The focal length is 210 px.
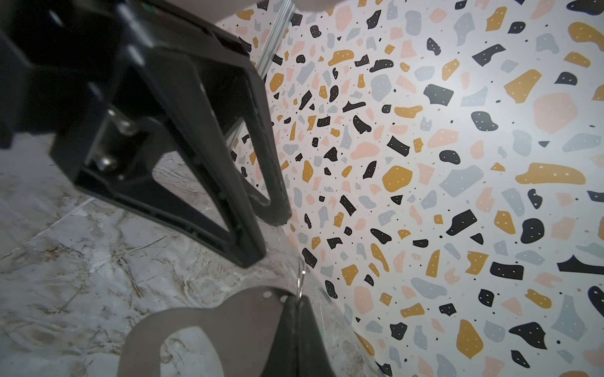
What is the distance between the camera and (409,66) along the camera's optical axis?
0.493 m

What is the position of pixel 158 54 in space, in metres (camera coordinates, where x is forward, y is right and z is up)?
(0.065, -0.043, 0.038)

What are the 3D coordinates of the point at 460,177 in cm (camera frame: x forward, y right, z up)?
(43.1, 33.4, 1.7)

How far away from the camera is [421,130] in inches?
18.71

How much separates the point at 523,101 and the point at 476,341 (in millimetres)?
428

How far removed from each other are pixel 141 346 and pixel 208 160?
1.144ft

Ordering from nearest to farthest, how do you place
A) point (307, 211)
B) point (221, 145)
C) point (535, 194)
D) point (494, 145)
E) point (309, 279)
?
point (221, 145) → point (535, 194) → point (494, 145) → point (309, 279) → point (307, 211)

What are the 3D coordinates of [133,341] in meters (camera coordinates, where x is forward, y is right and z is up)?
(0.285, -0.221, -0.197)

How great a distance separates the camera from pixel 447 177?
0.444m

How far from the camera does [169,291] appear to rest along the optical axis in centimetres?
35.7

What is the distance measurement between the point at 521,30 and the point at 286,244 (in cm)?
66.5

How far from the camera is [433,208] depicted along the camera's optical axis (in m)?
0.457

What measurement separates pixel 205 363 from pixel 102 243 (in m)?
0.252

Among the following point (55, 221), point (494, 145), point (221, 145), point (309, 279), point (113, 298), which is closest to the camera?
point (221, 145)

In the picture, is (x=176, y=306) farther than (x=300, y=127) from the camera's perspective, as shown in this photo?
No

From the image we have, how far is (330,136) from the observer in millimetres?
609

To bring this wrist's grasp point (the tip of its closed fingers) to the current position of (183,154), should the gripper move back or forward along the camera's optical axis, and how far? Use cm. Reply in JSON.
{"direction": "back", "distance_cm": 1.9}

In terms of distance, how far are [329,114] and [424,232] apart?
378 mm

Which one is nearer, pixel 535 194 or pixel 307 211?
pixel 535 194

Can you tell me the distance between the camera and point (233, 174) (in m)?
0.086

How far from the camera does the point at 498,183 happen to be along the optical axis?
1.302 ft

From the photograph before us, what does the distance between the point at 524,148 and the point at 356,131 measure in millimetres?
319

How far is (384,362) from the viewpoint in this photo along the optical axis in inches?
19.59

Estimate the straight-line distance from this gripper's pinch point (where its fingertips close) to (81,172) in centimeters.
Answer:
10.1

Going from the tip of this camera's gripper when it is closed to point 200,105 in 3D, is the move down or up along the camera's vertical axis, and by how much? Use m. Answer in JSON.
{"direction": "up", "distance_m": 0.078}

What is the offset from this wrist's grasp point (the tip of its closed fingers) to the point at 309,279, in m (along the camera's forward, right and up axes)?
(0.480, 0.036, -0.186)

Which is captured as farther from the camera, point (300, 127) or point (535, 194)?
point (300, 127)
